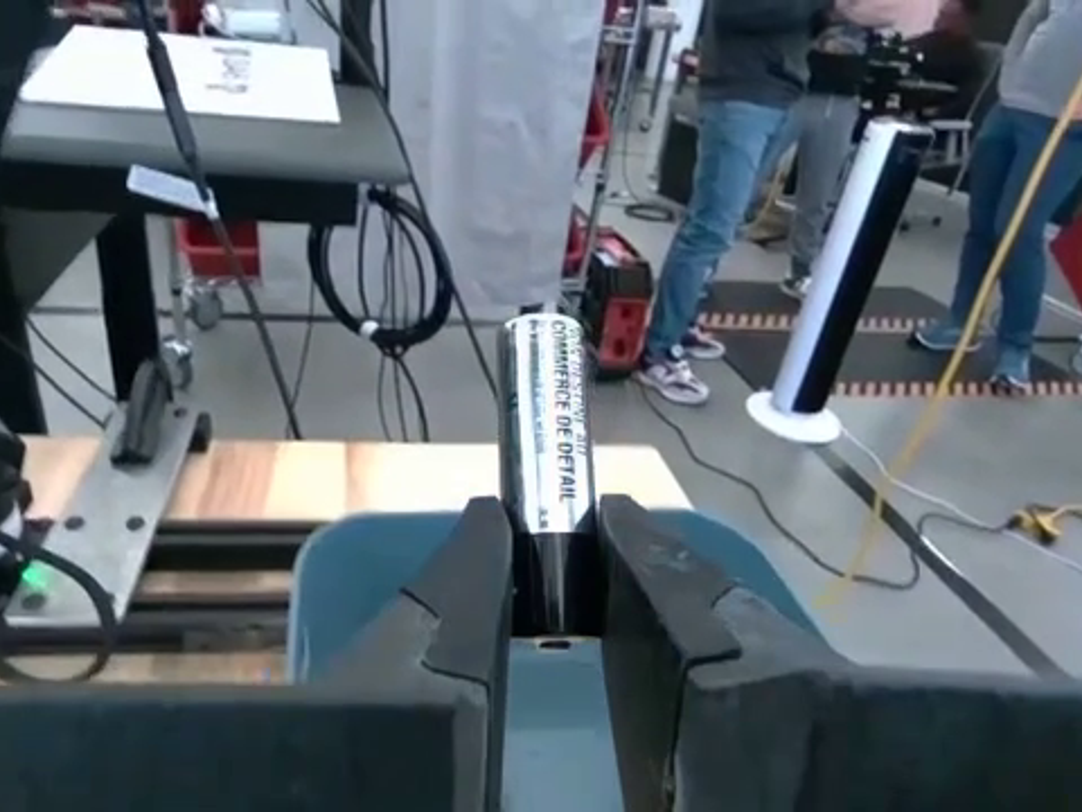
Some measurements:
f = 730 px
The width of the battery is 0.5 inches.
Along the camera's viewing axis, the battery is 4.2 inches out.
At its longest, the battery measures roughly 1.9 inches.
